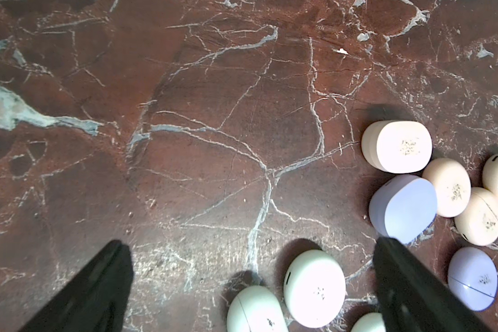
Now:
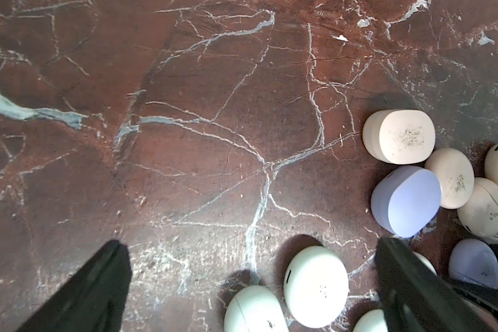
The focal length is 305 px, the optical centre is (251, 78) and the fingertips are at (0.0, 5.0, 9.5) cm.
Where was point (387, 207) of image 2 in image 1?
[384, 214]
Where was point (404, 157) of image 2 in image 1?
[401, 166]
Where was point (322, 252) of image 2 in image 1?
[321, 256]
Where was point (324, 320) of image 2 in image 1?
[322, 321]
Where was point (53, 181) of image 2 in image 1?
[71, 183]
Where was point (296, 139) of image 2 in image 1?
[297, 148]
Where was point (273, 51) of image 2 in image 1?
[276, 63]
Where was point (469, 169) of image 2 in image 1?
[466, 179]
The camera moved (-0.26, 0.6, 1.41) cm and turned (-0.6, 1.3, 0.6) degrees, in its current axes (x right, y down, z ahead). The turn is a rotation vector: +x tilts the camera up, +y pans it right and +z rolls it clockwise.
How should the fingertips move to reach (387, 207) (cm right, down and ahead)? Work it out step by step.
Match in image 1: (384, 214)
Lens distortion: small, but non-square pixels can throw off triangulation
Depth by eye ≈ 23.7 cm
Right of the camera ≈ 10.6 cm
Down from the camera ≈ 9.4 cm
Offset = (right, down, depth) - fingertips = (10.6, 9.4, 23.7) - (0.0, 5.0, 9.5) = (10.6, 4.4, 14.2) cm
If I closed now, would that point be between the fingertips? no
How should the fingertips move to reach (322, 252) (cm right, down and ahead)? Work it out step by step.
Match in image 1: (321, 256)
Lens distortion: small
Without the rotation = (321, 256) rotated by (0.6, -1.3, -0.6) degrees = (315, 250)
Parallax in x = 315 - 322 = -7 px, too small to triangulate
Depth by eye ≈ 22.4 cm
Right of the camera ≈ 5.2 cm
Down from the camera ≈ 12.0 cm
Offset = (right, down, depth) - fingertips = (5.2, 12.0, 22.4) - (0.0, 5.0, 9.5) = (5.2, 7.0, 12.9) cm
If I closed now, would that point be between the fingertips? no
